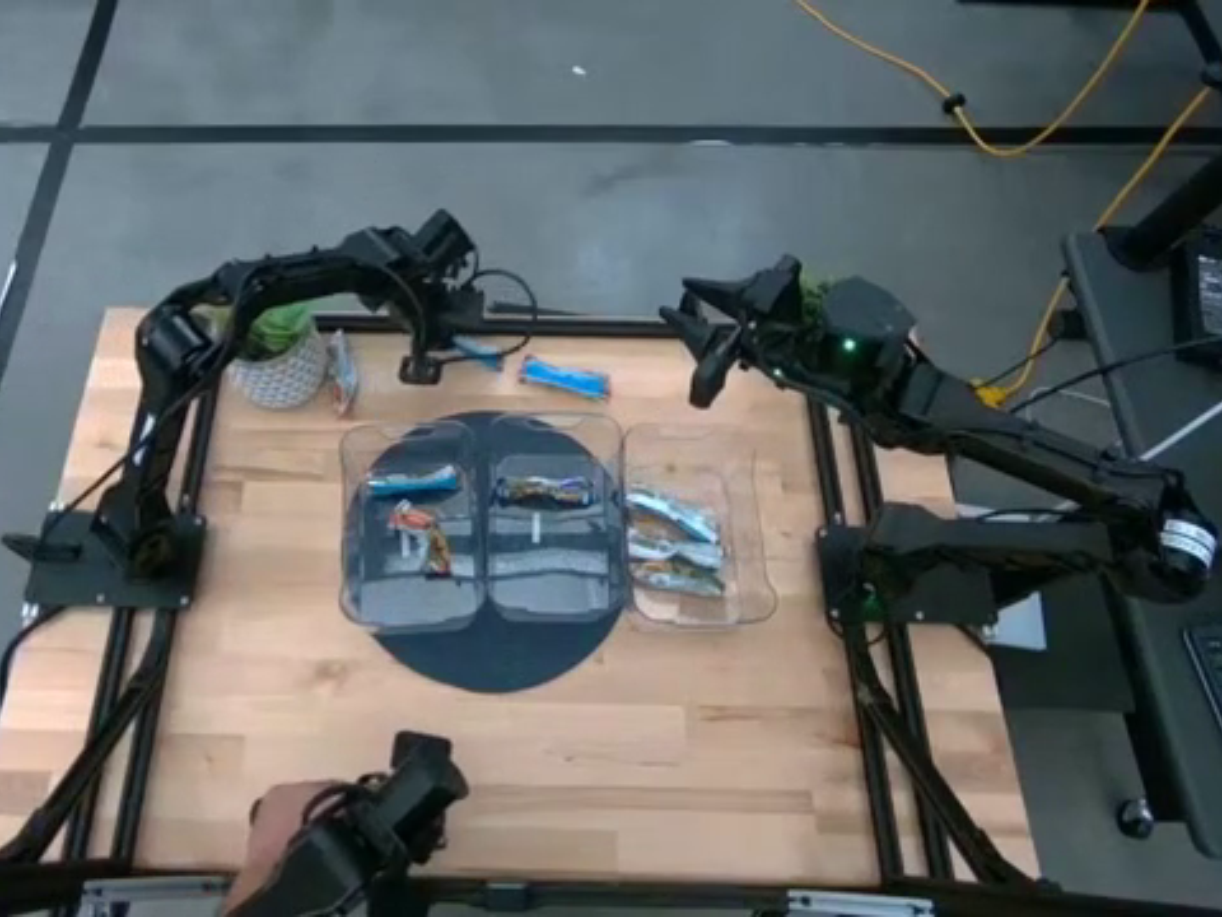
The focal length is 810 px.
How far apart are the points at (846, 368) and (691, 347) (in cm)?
16.0
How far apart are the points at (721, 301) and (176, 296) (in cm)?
55.1
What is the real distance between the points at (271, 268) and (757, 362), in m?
0.492
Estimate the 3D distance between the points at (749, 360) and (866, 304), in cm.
13.2
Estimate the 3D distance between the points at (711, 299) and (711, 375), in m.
0.127
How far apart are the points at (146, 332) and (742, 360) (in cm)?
58.2
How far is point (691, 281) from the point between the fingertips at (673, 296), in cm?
2.4
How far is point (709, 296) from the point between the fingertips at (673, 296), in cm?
3.8
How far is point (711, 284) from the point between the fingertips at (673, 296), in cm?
4.0
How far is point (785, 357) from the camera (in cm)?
76.7
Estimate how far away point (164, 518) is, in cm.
92.8
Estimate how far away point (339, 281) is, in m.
0.870
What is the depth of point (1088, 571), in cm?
76.5
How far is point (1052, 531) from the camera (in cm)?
78.9
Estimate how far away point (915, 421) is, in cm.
72.2
